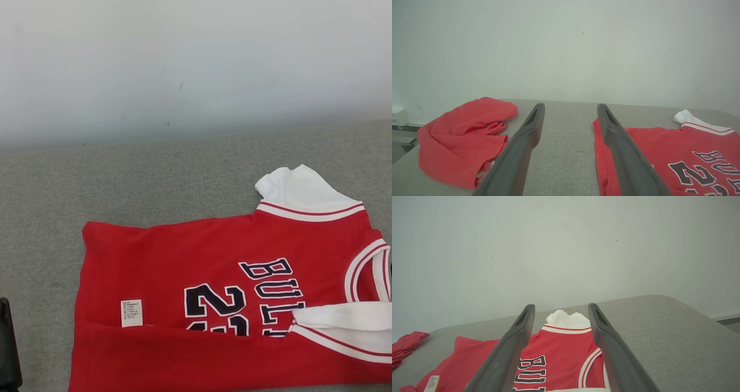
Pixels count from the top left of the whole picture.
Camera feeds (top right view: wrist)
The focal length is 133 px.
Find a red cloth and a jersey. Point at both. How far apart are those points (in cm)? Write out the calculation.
Red cloth: pixel (460, 141), depth ~ 24.8 cm
Jersey: pixel (663, 147), depth ~ 29.0 cm
Gap across the image ~ 42.3 cm
Depth gap = 29.0 - 24.8 = 4.2 cm
Straight-line distance = sqrt(gap across the image**2 + depth gap**2) = sqrt(42.3**2 + 4.2**2) = 42.5 cm
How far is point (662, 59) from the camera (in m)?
0.61
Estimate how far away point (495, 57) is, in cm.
59.5
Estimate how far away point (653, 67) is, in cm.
62.0
